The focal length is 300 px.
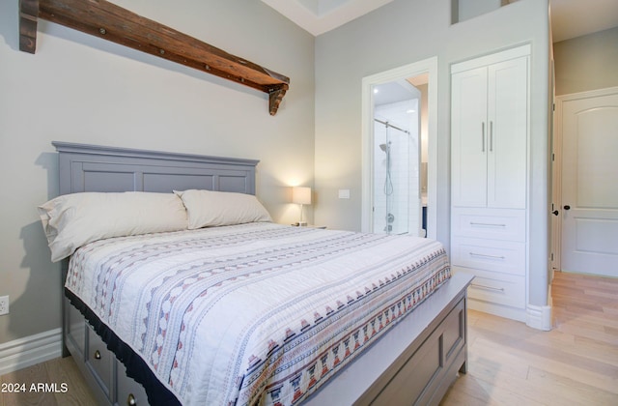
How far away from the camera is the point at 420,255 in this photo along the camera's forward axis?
4.91ft

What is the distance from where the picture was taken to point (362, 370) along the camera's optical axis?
34.9 inches

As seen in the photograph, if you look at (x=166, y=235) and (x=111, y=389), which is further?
(x=166, y=235)

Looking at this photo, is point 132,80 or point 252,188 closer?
point 132,80

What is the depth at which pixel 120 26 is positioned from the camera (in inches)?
78.1

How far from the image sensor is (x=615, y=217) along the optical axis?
138 inches

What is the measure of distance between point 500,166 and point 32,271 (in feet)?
11.5

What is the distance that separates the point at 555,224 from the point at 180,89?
4.76 m

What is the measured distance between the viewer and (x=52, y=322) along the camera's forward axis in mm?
1933

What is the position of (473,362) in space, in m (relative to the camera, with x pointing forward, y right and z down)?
(1.87, 1.04, 1.01)

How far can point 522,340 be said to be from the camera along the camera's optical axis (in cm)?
212

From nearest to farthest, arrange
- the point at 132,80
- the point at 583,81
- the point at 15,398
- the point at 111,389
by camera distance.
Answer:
the point at 111,389, the point at 15,398, the point at 132,80, the point at 583,81

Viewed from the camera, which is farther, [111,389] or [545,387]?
[545,387]

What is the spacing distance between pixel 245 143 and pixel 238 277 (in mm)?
2305

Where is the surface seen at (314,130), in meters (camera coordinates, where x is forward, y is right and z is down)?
(3.84, 0.07, -0.95)

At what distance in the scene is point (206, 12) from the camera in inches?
106

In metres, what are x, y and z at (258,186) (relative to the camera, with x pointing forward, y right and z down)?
(3.19, -0.55, -0.18)

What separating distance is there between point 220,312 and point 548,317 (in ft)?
8.66

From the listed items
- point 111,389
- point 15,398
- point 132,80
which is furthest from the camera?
point 132,80

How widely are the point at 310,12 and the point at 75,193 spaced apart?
2.95 m

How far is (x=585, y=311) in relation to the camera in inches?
101

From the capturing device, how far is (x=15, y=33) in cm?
178

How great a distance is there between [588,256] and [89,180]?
5.31 meters
